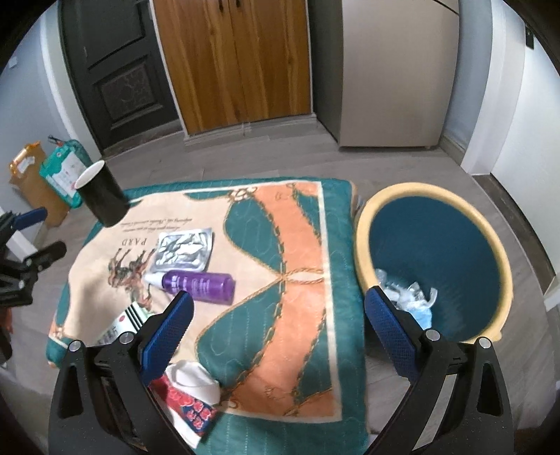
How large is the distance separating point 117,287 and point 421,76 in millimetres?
1082

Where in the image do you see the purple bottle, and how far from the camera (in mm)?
(200, 285), 217 mm

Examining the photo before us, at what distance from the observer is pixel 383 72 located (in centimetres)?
53.7

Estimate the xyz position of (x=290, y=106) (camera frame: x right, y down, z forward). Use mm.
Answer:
(46, -562, 852)

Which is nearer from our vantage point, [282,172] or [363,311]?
[363,311]

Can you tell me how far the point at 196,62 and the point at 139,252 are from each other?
0.792 meters

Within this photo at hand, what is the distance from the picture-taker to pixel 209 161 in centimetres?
85.8

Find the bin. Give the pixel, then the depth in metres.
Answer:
(434,266), 0.344 metres

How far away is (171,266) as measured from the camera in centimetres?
26.5

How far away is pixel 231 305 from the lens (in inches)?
9.08

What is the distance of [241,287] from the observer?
244mm

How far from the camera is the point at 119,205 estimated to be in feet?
1.093

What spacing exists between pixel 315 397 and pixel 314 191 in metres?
0.273

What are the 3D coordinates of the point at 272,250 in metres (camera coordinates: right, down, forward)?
(-0.010, 0.024, 0.272)

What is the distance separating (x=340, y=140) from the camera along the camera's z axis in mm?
762

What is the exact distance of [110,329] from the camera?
17.6 centimetres

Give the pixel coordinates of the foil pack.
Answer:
(184,249)

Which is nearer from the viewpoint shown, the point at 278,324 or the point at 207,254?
the point at 278,324

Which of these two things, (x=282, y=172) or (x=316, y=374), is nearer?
(x=316, y=374)

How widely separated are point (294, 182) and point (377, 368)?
0.399 metres
